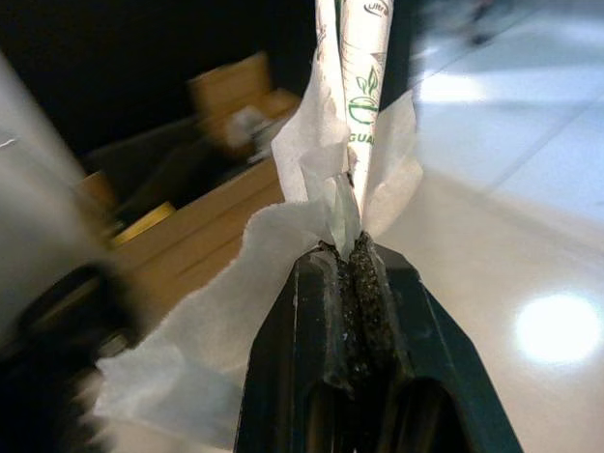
depth reading for point (406,122): 0.126 metres
the wrapper located at (362,99) z distance from camera: 0.109 metres
point (354,284) z distance from camera: 0.078 metres
